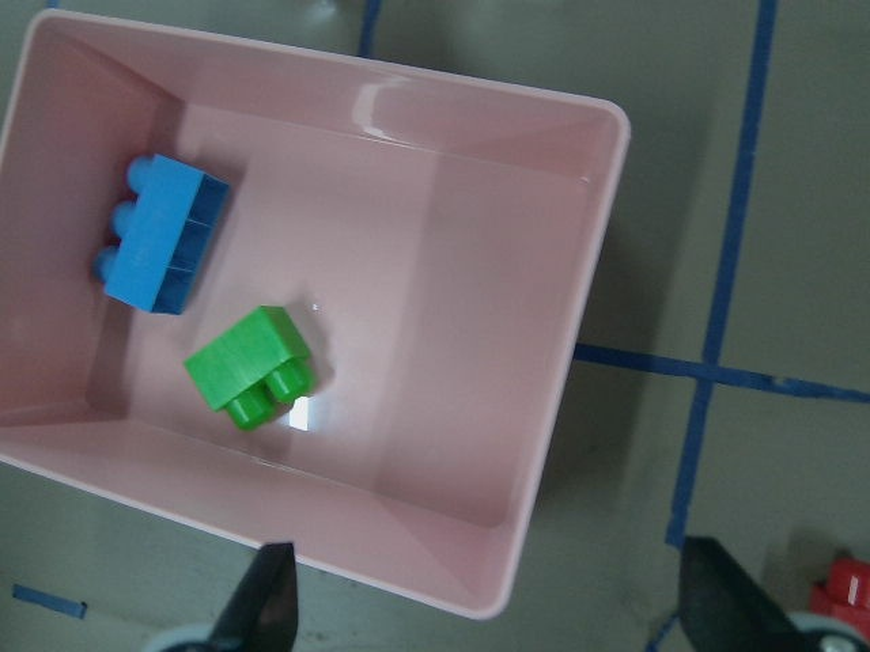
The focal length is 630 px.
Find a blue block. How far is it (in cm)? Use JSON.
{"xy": [165, 230], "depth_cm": 38.0}
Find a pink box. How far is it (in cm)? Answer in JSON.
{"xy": [418, 211], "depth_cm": 38.7}
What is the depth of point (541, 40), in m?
0.382
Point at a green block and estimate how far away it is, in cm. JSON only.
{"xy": [252, 367], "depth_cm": 36.9}
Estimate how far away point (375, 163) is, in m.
0.393
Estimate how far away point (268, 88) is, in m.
0.352
